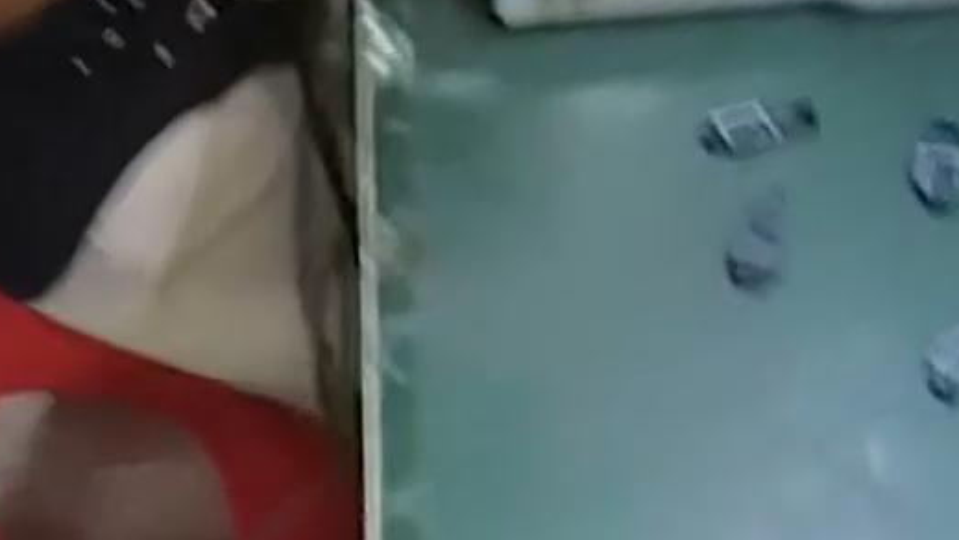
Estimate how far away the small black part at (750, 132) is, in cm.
43.0
